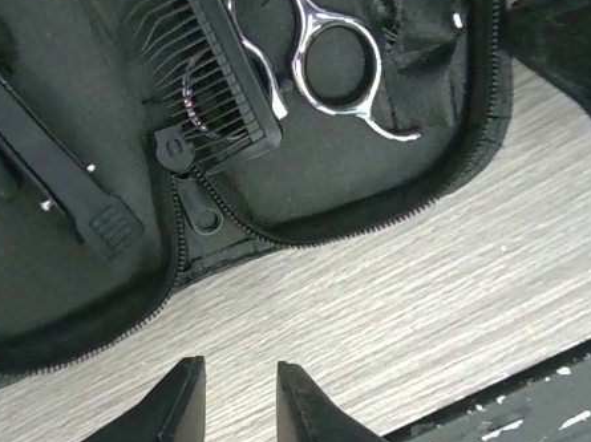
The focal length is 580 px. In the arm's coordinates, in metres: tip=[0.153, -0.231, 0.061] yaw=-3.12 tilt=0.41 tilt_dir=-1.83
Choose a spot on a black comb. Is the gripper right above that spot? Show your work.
Black comb: pixel (222, 132)
Going straight down, the gripper lands at: (219, 283)
Error right in the picture ~ 0.000 m
Error up in the picture ~ 0.054 m
Picture right, in the arm's axes = (cos(yaw), sin(yaw)) = (cos(-3.12), sin(-3.12)) = (-1.000, -0.022)
Picture up, in the arm's axes = (-sin(yaw), cos(yaw)) = (0.022, -1.000)
Move = error right * picture right + error up * picture up = 0.000 * (-1.000, -0.022) + 0.054 * (0.022, -1.000) = (0.001, -0.054) m
Goal = tip + move = (0.153, -0.231) + (0.001, -0.054) = (0.154, -0.285) m
Length of the move = sqrt(0.001**2 + (-0.054)**2) = 0.054 m
Lined up (within 0.02 m)? 0.054 >= 0.02, so no
